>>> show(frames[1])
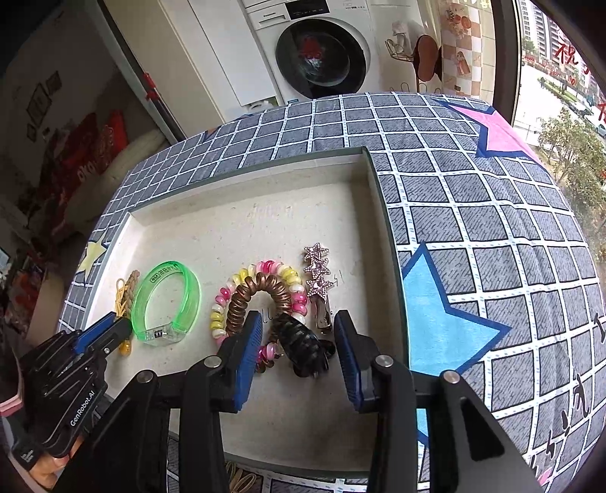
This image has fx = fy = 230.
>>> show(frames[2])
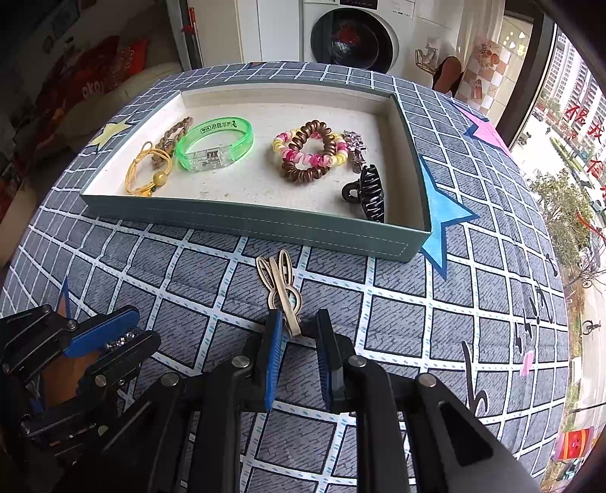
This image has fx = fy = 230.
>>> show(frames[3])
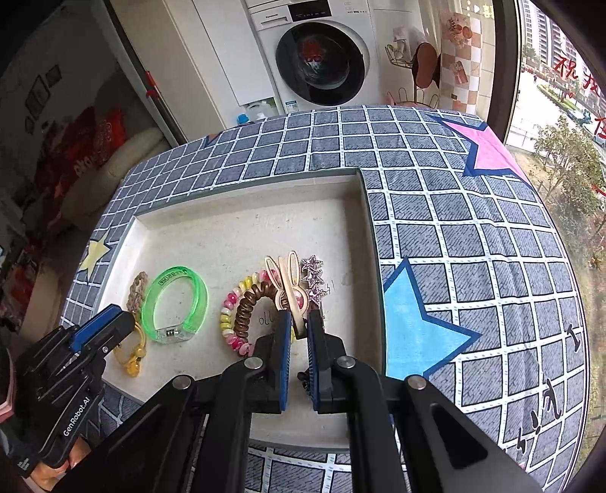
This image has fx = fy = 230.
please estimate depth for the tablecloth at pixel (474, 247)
6.3 in
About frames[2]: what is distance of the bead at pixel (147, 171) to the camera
7.7 in
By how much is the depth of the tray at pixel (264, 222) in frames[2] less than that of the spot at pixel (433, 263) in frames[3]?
1.2 in
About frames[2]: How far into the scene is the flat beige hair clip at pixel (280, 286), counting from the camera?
5.4 in
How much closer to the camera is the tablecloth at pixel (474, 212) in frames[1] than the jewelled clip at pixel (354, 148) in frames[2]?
1.5 in
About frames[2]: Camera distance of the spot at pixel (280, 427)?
4.0 in
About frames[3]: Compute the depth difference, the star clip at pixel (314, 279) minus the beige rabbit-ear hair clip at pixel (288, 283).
1.1 in
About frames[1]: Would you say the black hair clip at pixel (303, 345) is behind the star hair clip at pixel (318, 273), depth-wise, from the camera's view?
no
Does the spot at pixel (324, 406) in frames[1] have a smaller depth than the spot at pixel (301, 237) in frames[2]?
yes
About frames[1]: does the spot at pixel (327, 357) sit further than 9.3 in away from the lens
no
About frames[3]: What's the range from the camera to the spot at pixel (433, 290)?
6.1 in
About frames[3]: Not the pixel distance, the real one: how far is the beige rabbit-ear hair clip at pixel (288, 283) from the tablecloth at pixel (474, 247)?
6.4 in
